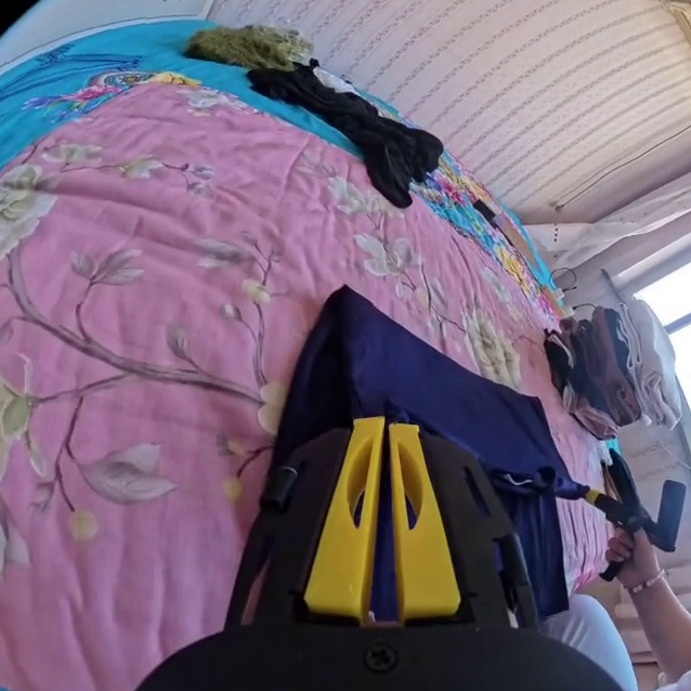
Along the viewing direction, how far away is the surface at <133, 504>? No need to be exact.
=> about 15 cm
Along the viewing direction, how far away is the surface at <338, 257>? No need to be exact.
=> about 42 cm
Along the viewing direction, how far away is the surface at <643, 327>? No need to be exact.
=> about 60 cm
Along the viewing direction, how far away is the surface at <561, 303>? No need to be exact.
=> about 126 cm
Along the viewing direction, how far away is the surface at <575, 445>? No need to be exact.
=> about 62 cm
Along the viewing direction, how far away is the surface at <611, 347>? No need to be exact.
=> about 64 cm
